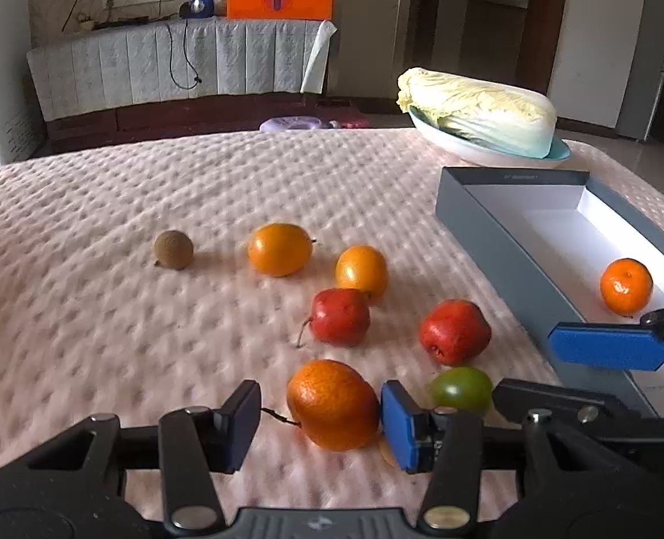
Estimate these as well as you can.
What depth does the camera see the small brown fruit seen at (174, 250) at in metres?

0.253 metres.

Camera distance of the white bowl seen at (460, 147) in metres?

0.411 metres.

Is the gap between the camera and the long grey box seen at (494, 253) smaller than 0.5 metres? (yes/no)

Yes.

